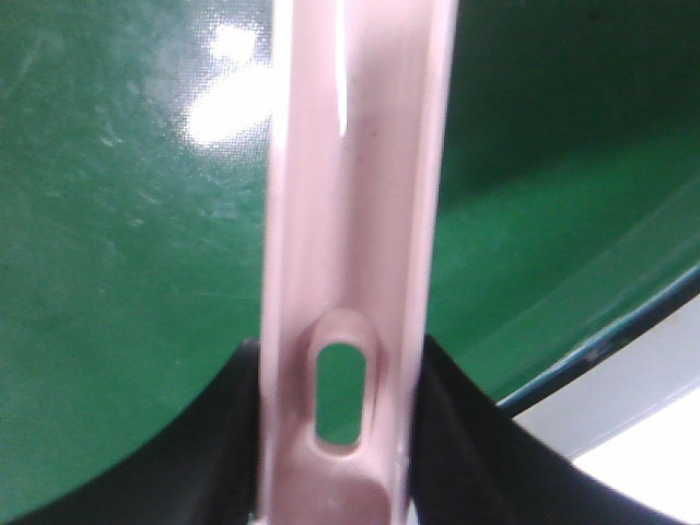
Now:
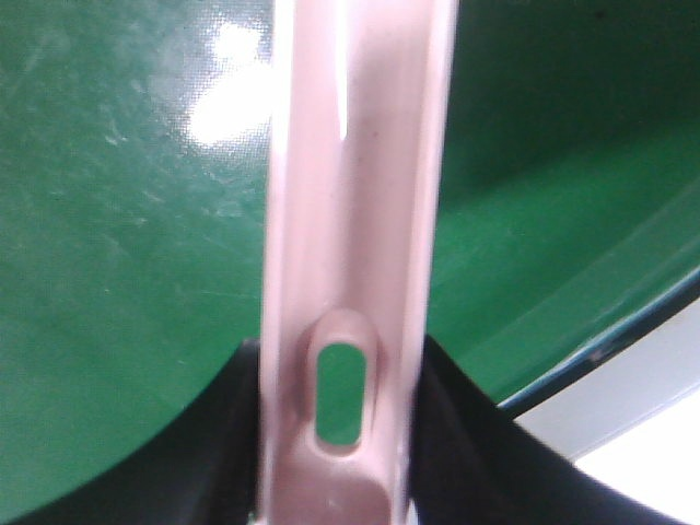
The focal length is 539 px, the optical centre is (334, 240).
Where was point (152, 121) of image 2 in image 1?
[148, 123]
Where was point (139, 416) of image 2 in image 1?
[137, 417]
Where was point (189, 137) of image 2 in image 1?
[185, 138]
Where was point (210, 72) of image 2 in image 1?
[206, 74]
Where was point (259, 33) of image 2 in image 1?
[255, 34]
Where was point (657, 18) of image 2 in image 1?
[653, 18]
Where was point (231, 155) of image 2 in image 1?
[227, 157]
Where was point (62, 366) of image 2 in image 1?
[60, 368]
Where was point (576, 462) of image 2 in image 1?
[575, 461]
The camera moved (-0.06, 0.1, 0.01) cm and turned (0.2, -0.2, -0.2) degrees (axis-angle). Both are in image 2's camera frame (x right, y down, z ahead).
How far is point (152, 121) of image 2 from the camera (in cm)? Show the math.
In image 1: (148, 123)
Lens distortion: small
With the camera's turn undone = (148, 123) rotated by (-0.2, 0.2, 0.2) degrees = (151, 124)
Disparity in y = 124 − 121 = 3 px, too small to triangulate
Depth by eye ≈ 18.8 cm
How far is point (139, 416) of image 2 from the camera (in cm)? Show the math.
In image 1: (137, 417)
Lens distortion: small
With the camera's turn undone = (137, 417) rotated by (-0.2, 0.2, 0.2) degrees = (138, 418)
Disparity in y = 418 − 416 = 2 px, too small to triangulate
Depth by eye ≈ 26.7 cm
